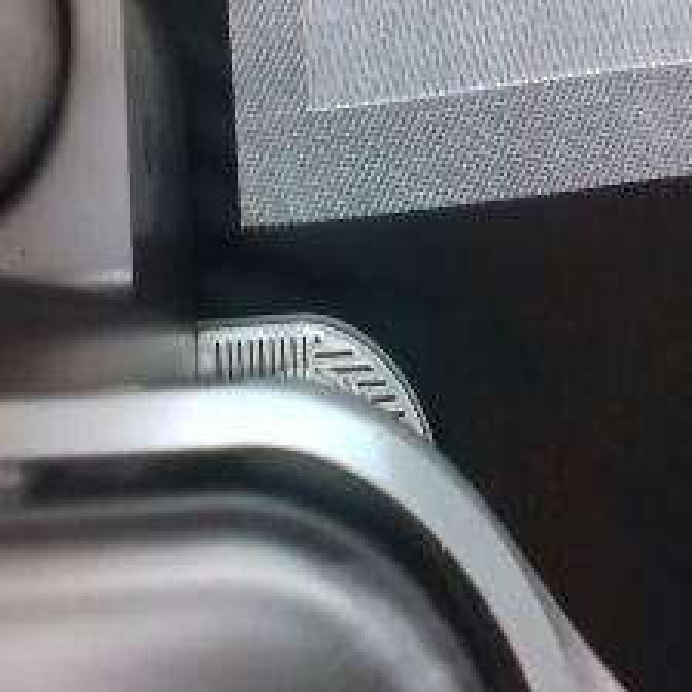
true distance the spot at x=239, y=189 to the spot at x=560, y=174 (meters) = 0.179
true distance the spot at x=548, y=613 to the spot at x=106, y=273 (meters) = 0.208
true distance the spot at x=202, y=75 to the spot at x=427, y=248 (meters) = 0.140
the spot at x=548, y=613 z distance from camera (meters) = 0.129
the spot at x=106, y=273 vs the spot at x=560, y=174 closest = spot at x=106, y=273
camera-to-spot at x=489, y=607 distance (meters) = 0.127
